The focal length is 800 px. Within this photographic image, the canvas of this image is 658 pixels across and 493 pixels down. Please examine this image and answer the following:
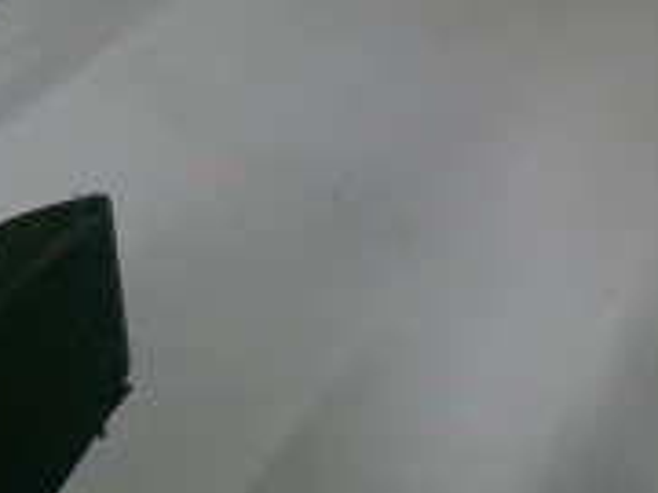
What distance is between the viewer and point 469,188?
6.22 inches

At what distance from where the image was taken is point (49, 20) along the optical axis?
18.3cm

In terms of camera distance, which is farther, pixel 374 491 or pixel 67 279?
pixel 374 491

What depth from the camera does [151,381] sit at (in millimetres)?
138

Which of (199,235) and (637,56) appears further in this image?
(637,56)

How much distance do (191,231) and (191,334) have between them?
2.1cm

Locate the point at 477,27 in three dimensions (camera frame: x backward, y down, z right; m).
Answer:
(-0.182, -0.052, 0.035)

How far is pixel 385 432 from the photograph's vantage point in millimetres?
132

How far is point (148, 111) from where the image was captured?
0.554 ft

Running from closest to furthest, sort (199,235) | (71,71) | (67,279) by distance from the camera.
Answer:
(67,279)
(199,235)
(71,71)

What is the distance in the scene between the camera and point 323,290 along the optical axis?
0.146 metres

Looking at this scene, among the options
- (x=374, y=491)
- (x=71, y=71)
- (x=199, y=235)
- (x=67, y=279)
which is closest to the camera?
(x=67, y=279)

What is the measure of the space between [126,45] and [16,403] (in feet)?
0.392

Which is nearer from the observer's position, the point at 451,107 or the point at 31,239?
the point at 31,239

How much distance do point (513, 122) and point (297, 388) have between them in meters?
0.074

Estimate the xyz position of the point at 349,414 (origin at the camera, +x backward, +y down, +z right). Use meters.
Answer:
(-0.134, 0.027, 0.004)

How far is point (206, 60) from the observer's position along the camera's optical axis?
6.97 inches

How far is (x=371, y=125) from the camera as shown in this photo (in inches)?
6.56

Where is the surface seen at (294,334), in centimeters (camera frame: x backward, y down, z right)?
(-14.2, 1.5, -0.5)

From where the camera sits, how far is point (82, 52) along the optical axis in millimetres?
178

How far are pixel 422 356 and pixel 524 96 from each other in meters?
0.067

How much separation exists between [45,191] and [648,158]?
121 mm

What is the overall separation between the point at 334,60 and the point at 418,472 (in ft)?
0.303
